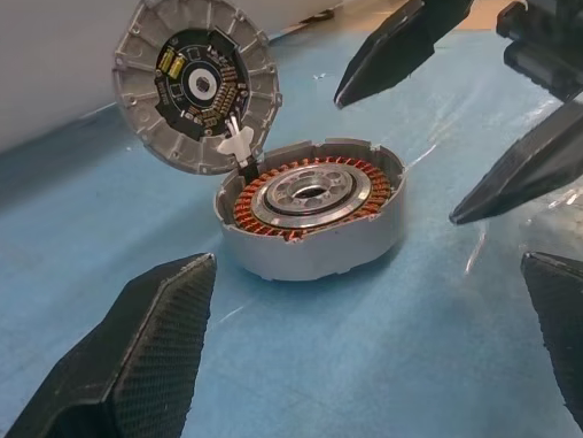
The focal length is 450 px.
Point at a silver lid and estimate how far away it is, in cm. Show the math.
Pixel: (195, 66)
Edges: (121, 42), (274, 118)
Size in the image = √((274 − 121)² + (118 − 42)²) = 171 px
Physical size ≈ 8.6 cm
Distance = focal length × physical size / size in the image = 450 × 8.6 / 171 = 22.6 cm
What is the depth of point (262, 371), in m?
0.175
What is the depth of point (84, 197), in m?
0.350
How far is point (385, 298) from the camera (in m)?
0.195
